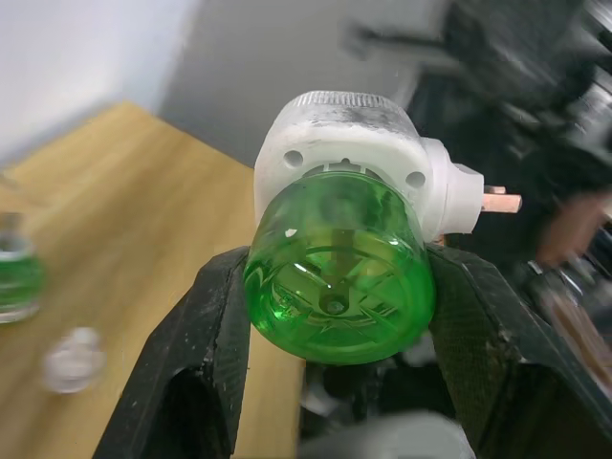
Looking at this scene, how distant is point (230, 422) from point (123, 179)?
1.169 feet

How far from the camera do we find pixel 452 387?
7.5 centimetres

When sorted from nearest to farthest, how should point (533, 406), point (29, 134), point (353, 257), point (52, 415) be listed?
point (533, 406), point (353, 257), point (52, 415), point (29, 134)

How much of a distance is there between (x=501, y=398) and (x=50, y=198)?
354mm

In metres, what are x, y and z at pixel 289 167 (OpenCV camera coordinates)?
(-0.004, -0.016, 0.103)

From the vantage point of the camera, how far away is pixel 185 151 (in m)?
0.466

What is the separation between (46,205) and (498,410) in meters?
0.346

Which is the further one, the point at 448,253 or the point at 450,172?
the point at 450,172

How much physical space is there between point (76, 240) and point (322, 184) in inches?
10.63

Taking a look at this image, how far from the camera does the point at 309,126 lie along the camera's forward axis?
99mm

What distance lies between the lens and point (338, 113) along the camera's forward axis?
10.3 cm

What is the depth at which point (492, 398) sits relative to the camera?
0.203 feet

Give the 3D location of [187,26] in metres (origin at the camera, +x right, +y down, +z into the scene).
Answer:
(-0.196, -0.342, 0.634)

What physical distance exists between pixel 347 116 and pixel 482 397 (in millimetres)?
73

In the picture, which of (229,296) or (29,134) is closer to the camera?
(229,296)

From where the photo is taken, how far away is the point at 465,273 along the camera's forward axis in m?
0.073

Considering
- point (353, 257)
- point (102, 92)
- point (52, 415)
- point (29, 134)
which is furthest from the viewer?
point (102, 92)

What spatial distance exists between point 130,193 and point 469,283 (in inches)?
13.92

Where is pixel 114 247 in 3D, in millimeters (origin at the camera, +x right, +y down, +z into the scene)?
(-153, 15, 304)

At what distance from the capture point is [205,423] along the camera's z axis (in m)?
0.062

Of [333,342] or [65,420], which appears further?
[65,420]

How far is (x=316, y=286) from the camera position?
8.4 centimetres

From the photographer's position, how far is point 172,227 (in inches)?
13.92
